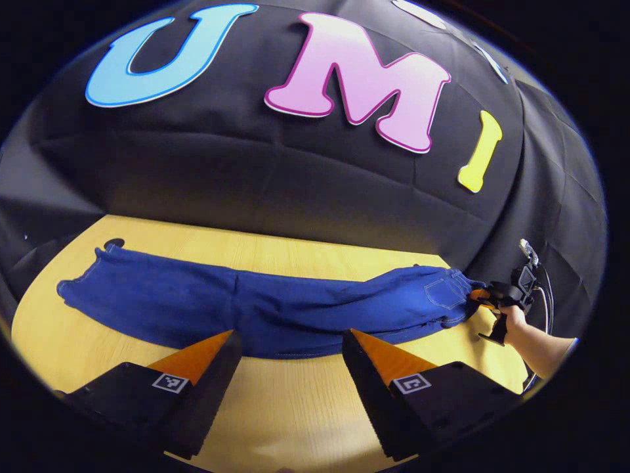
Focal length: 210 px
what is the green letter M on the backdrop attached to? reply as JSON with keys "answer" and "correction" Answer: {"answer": "the black fabric backdrop", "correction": "the M is pink, not green"}
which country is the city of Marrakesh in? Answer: Morocco
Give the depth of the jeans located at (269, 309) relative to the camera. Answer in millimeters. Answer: 324
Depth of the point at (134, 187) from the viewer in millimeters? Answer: 322
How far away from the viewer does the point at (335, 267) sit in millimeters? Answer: 482
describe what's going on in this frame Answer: A pair of blue jeans is laid out across a light wood table, with two gripper fingers reaching in from the bottom edge. On the right, a hand is holding another dark device at the end of the jeans. Behind the table hangs black fabric with big colourful letters on it.
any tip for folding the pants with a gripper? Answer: Pinch a hem or the waistband edge firmly, lift it slowly and lay it over while smoothing out wrinkles.
